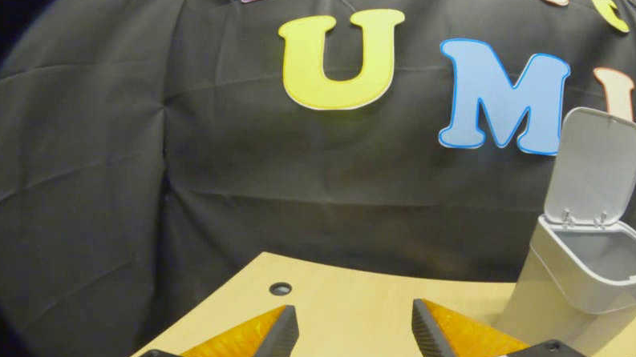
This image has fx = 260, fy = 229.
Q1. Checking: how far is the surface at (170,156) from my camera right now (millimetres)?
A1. 851 millimetres

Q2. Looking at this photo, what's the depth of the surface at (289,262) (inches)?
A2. 27.9 inches

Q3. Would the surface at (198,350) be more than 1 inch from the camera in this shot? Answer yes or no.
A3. yes

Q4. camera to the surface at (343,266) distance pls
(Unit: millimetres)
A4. 706 millimetres

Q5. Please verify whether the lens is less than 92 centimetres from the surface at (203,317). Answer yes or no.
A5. yes

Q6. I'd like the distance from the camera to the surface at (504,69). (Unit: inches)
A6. 18.5 inches

